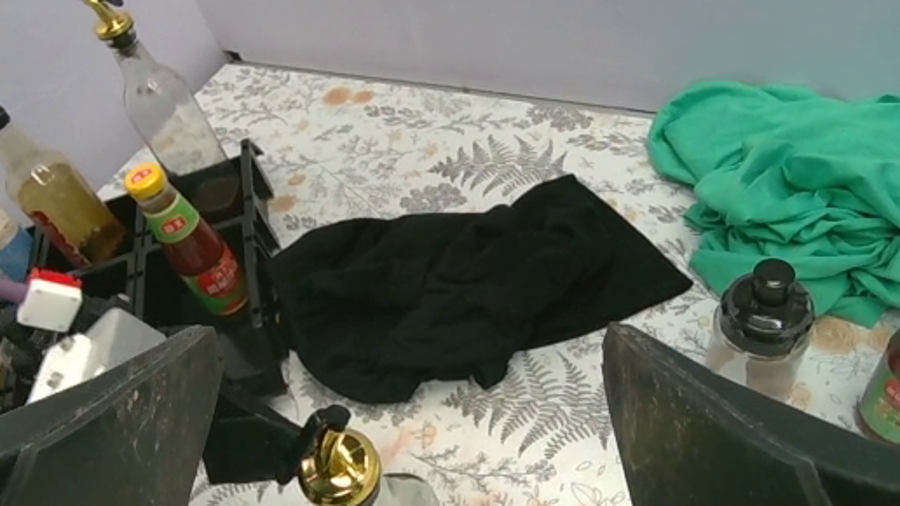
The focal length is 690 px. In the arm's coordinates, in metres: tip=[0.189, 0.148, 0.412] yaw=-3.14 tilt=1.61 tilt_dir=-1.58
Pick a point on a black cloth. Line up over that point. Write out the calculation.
Black cloth: pixel (405, 302)
Spot straight below the gripper: below the image
Gap right in the image ≈ -0.089 m
Gap up in the image ≈ 0.284 m
Image right, in the arm's axes = (cos(yaw), sin(yaw)) = (cos(-3.14), sin(-3.14)) = (-1.000, -0.002)
Image up, in the arm's axes = (-sin(yaw), cos(yaw)) = (0.002, -1.000)
Move = gap right × image right + gap up × image up = -0.089 × (-1.000, -0.002) + 0.284 × (0.002, -1.000) = (0.090, -0.284) m
New position = tip + move = (0.189, 0.148) + (0.090, -0.284) = (0.279, -0.136) m
Distance to move = √(0.090² + (-0.284)²) = 0.298 m
Lined up before the move (within 0.02 m)? 0.298 ≥ 0.02, so no
